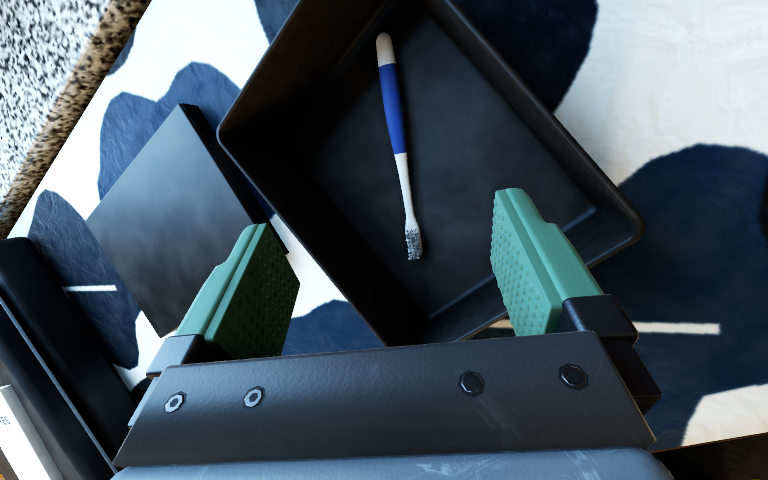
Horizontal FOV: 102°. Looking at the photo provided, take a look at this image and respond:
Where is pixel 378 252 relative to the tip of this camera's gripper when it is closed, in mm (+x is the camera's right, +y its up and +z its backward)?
(-6, -11, -174)

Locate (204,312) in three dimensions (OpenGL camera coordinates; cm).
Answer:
(-5.3, -2.1, -9.2)

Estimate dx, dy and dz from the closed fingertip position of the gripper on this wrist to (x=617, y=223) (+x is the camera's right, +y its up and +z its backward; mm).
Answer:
(142, 11, -60)

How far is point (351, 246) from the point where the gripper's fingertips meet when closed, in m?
0.159

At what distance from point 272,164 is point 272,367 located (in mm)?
241

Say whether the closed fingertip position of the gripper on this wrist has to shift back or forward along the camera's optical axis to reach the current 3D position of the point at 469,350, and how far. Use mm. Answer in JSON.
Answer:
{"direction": "back", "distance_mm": 69}

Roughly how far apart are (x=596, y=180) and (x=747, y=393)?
0.722 ft

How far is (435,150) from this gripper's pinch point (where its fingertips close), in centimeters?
16.0

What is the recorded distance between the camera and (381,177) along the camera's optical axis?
0.287 meters

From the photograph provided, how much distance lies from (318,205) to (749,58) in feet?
1.021

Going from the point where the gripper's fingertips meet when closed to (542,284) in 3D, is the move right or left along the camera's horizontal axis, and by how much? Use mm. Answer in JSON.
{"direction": "right", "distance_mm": 40}

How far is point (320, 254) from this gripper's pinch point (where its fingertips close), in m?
0.126

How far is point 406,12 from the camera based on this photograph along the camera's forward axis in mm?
247

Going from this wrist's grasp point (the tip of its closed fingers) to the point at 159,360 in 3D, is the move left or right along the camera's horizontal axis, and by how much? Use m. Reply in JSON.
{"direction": "left", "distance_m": 0.058}

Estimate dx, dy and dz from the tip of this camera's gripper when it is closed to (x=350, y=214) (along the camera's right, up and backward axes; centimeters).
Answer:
(-3.3, 2.6, -17.5)

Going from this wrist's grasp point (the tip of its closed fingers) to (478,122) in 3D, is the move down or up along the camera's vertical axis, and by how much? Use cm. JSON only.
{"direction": "up", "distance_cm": 9.4}

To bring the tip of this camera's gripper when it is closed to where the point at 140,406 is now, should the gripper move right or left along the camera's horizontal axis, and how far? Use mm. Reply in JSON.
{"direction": "left", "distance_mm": 58}

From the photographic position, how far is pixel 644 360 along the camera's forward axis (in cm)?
25.1

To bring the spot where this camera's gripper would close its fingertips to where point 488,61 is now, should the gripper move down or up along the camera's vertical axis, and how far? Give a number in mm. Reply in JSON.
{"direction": "up", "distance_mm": 108}

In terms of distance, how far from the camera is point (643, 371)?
0.200ft
